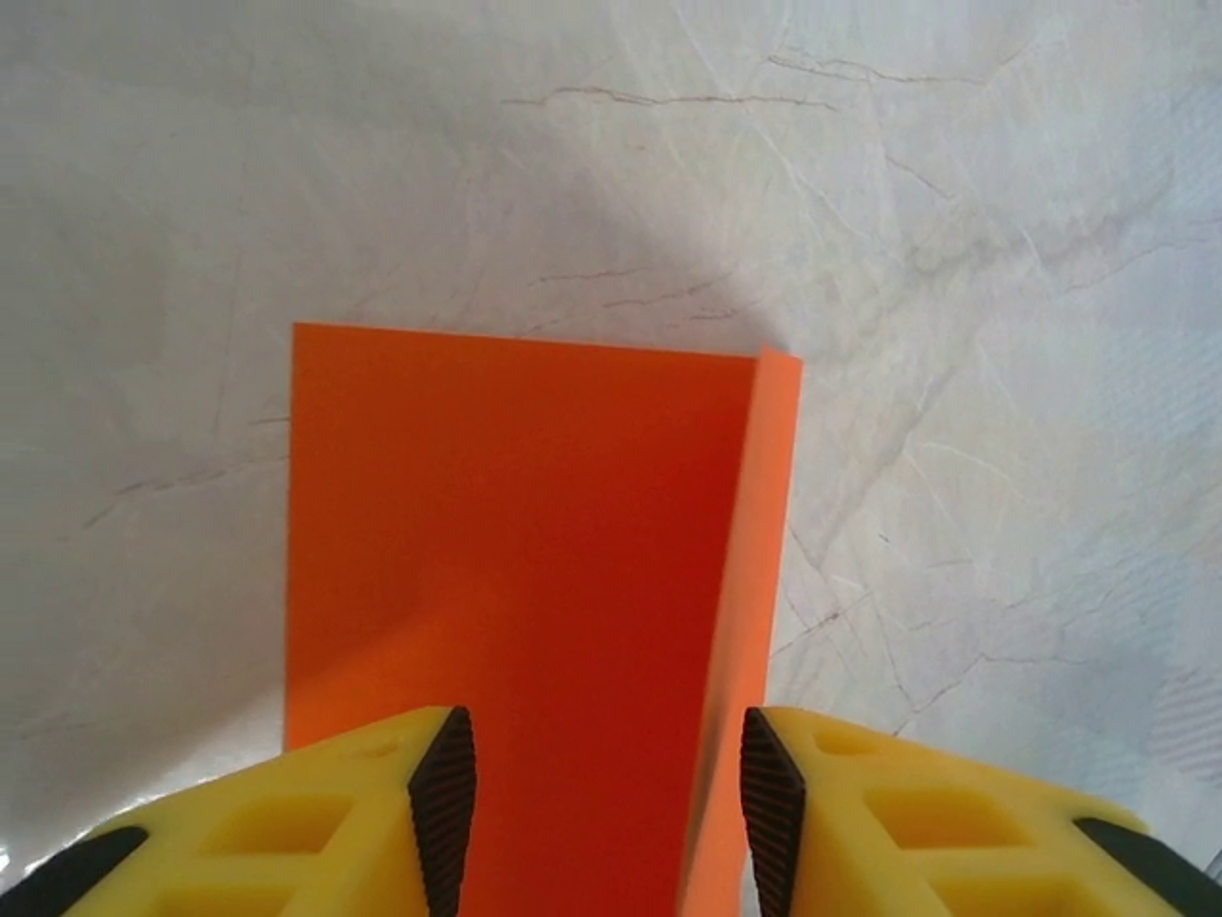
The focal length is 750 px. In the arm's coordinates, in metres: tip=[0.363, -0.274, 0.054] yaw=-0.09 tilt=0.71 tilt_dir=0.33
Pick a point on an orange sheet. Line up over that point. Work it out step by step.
Orange sheet: pixel (510, 507)
Going straight down, the gripper lands at: (483, 660)
Offset right in the picture ≈ 0.005 m
Offset up in the picture ≈ 0.024 m
Picture right, in the arm's axes = (cos(yaw), sin(yaw)) = (cos(-0.09), sin(-0.09)) = (0.996, -0.090)
Picture up, in the arm's axes = (-sin(yaw), cos(yaw)) = (0.090, 0.996)
Move = offset right × picture right + offset up × picture up = 0.005 × (0.996, -0.090) + 0.024 × (0.090, 0.996) = (0.007, 0.023) m
Goal = tip + move = (0.363, -0.274) + (0.007, 0.023) = (0.370, -0.251) m
Distance to move = √(0.007² + 0.023²) = 0.024 m
Lined up to begin with (within 0.02 m)? 0.024 ≥ 0.02, so no
